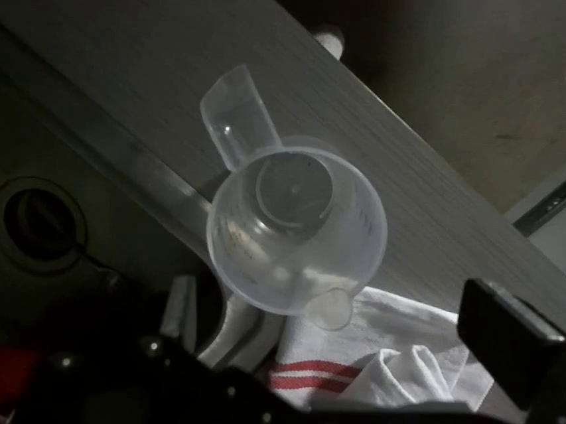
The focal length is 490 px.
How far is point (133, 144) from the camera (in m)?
0.310
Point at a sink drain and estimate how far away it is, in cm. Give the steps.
Pixel: (36, 217)
Edges: (15, 179), (61, 271)
Size in the image = √((61 - 15)² + (271 - 179)²) = 103 px
True size ≈ 11.3 cm
Distance from the camera = focal length × true size / size in the image = 490 × 11.3 / 103 = 53.8 cm
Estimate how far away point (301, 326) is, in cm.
31.5
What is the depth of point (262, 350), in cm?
34.5
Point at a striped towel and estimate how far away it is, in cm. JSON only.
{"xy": [396, 360], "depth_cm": 31.7}
